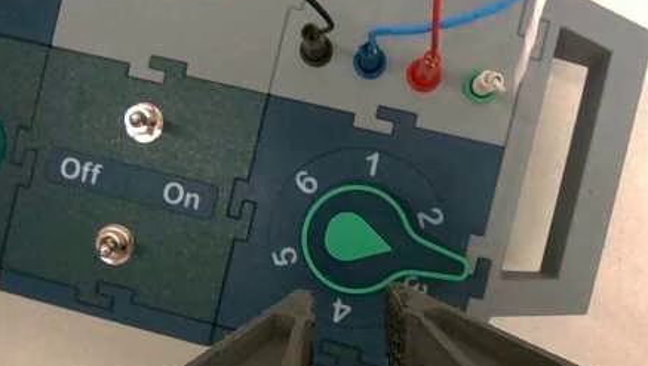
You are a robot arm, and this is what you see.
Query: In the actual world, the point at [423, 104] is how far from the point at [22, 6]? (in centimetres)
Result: 17.9
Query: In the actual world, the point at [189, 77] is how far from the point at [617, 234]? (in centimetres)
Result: 23.3
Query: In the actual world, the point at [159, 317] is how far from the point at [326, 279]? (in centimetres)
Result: 7.5
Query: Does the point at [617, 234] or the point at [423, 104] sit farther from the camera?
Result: point at [617, 234]
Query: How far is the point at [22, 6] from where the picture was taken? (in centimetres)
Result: 27.5
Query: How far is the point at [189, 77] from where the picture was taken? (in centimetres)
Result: 26.8
